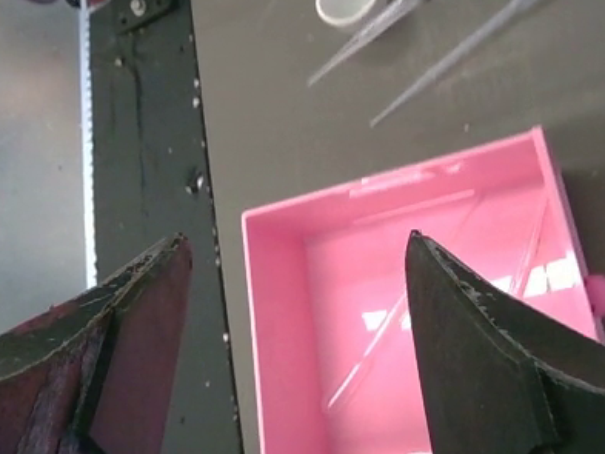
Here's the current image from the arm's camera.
1. how far till the fingertips are even with the pink tray at pixel (x=340, y=417)
The fingertips would draw even with the pink tray at pixel (x=340, y=417) after a forward move of 1.4 inches.
2. Find the left/right offset of the pink tray at pixel (x=340, y=417) relative to the tips of the gripper.
Centering the tool tip on the pink tray at pixel (x=340, y=417) calls for a sideways translation of 0.8 inches right.
